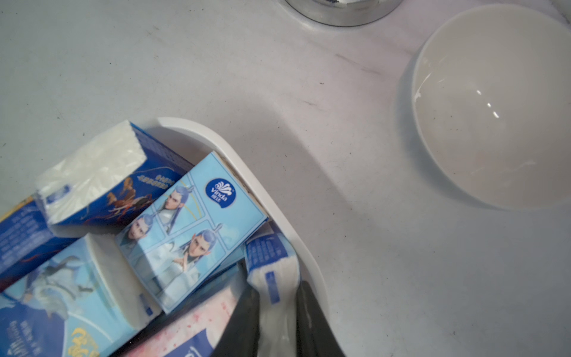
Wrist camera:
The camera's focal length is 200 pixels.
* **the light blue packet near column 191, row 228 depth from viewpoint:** 112 millimeters.
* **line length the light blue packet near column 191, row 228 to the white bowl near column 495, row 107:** 275 millimeters.
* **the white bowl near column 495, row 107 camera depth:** 185 millimeters.
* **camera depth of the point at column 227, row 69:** 187 millimeters.
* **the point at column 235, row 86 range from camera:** 186 millimeters.
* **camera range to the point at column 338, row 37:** 193 millimeters.
